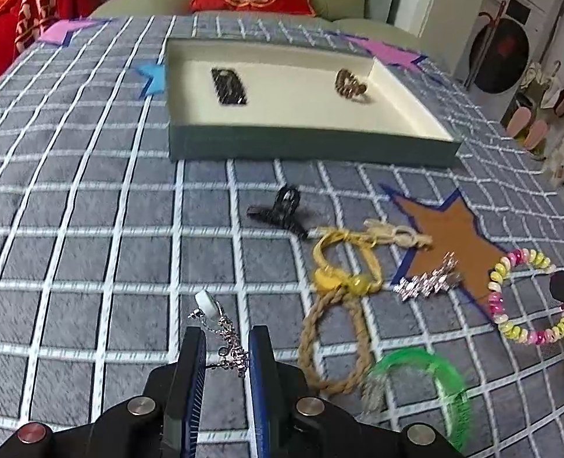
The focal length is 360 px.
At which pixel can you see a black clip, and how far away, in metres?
(227, 86), 0.351 metres

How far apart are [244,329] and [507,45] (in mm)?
2148

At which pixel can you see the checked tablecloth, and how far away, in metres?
(37, 254), 0.188 metres

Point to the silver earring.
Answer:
(217,324)

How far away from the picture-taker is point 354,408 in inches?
6.76

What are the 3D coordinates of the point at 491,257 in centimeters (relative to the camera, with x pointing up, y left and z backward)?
(-2.3, -18.8, -28.1)

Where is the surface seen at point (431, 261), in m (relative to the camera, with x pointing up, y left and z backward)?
(-0.023, -0.116, -0.259)

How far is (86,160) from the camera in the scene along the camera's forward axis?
25.0 cm

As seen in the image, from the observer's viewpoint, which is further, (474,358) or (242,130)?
(242,130)

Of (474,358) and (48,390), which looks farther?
(474,358)

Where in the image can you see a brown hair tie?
[350, 84]

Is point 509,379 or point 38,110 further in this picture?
point 38,110

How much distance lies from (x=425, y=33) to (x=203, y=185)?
1362 millimetres

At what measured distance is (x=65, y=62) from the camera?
36.7 cm

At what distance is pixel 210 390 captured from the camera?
0.164 m

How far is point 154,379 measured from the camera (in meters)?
0.086

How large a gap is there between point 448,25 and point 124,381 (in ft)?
5.141

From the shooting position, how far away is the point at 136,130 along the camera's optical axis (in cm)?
28.9

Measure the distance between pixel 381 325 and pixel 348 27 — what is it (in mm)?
1143

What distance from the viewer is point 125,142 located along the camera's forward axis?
0.276m

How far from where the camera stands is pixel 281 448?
6.7 cm
